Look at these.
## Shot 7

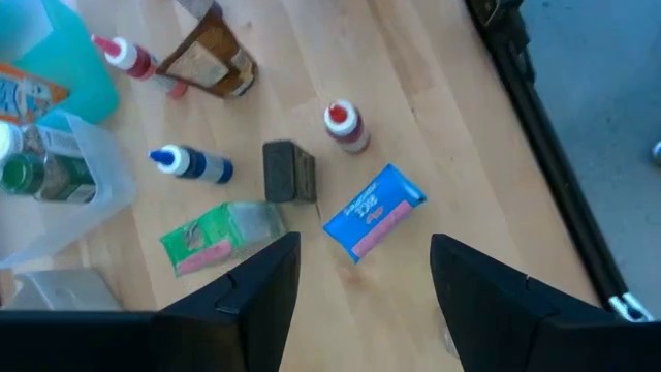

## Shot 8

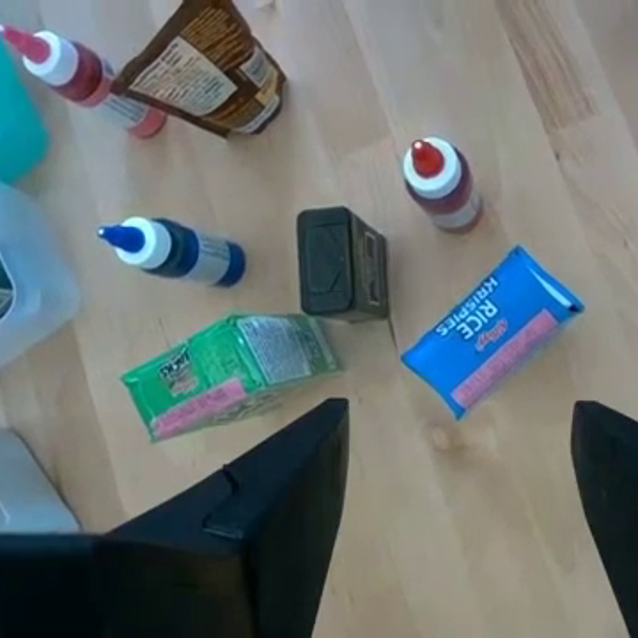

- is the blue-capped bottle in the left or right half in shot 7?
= left
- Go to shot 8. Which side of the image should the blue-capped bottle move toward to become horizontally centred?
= right
